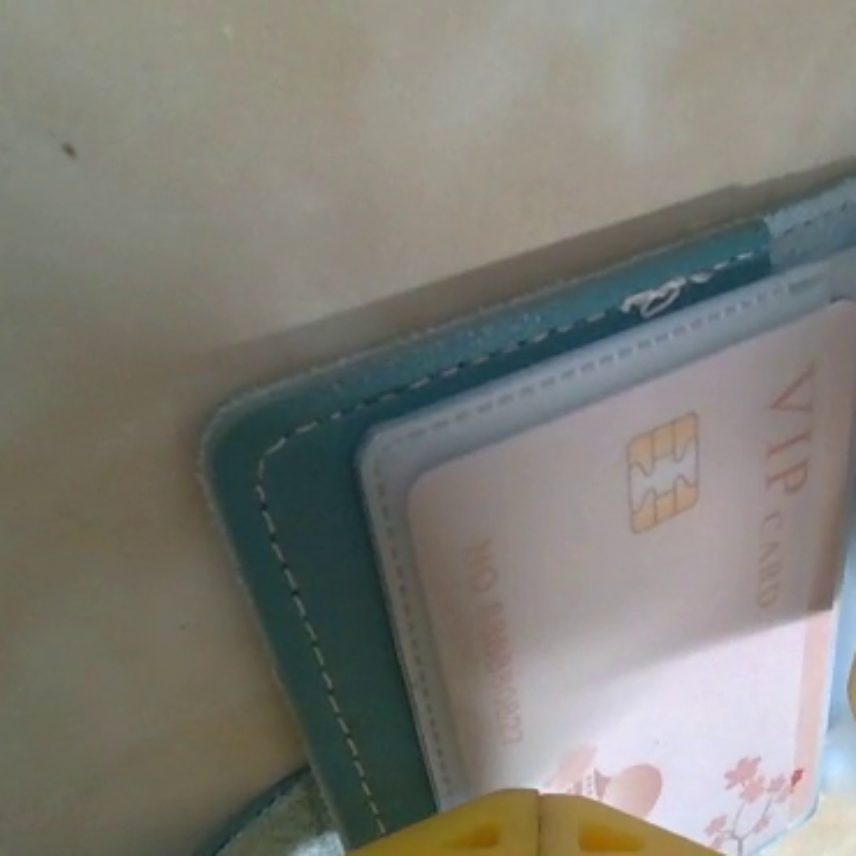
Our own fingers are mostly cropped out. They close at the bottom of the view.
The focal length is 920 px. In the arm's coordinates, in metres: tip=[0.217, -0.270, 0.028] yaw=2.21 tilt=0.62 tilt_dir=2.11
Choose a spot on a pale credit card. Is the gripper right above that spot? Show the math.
Pale credit card: pixel (627, 562)
Where the gripper would land: (502, 797)
Gap right in the picture ≈ 0.015 m
Gap up in the picture ≈ 0.025 m
Picture right, in the arm's axes = (cos(yaw), sin(yaw)) = (cos(2.21), sin(2.21)) = (-0.597, 0.803)
Picture up, in the arm's axes = (-sin(yaw), cos(yaw)) = (-0.803, -0.597)
Move = gap right × picture right + gap up × picture up = 0.015 × (-0.597, 0.803) + 0.025 × (-0.803, -0.597) = (-0.029, -0.003) m
Goal = tip + move = (0.217, -0.270) + (-0.029, -0.003) = (0.188, -0.273) m
Distance to move = √((-0.029)² + (-0.003)²) = 0.029 m
Lined up (within 0.02 m)? 0.029 ≥ 0.02, so no
